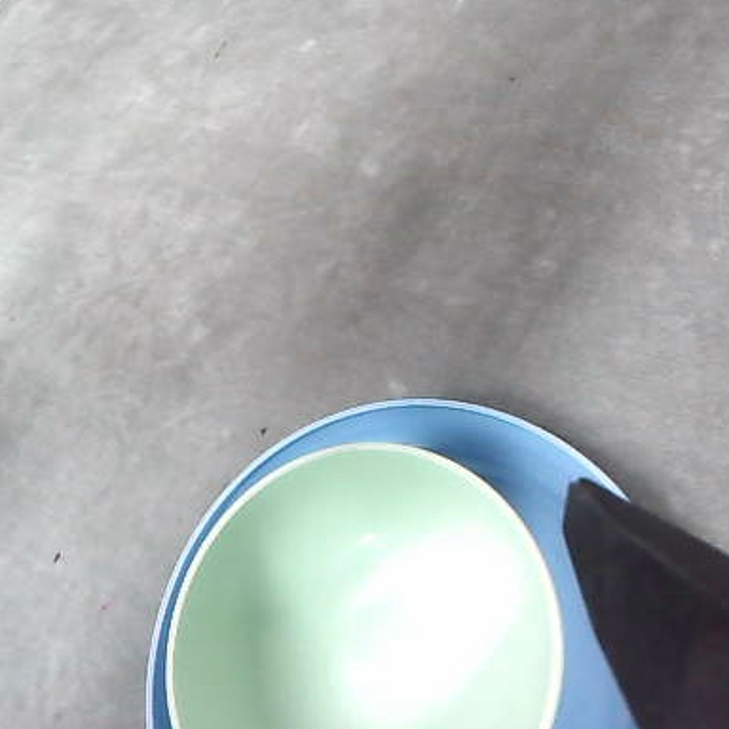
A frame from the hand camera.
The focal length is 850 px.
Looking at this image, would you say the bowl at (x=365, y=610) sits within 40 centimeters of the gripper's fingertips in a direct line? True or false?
True
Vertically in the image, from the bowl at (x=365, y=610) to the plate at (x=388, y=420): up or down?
Up
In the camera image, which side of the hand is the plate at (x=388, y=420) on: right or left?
Right
